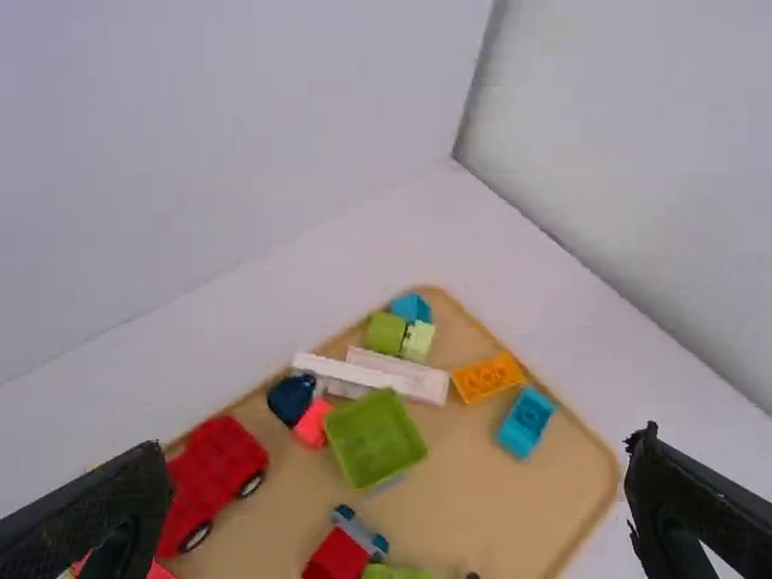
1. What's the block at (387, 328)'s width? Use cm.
3.2 centimetres
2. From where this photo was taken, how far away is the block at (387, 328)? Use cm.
43.8 centimetres
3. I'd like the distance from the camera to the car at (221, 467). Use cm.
34.6 centimetres
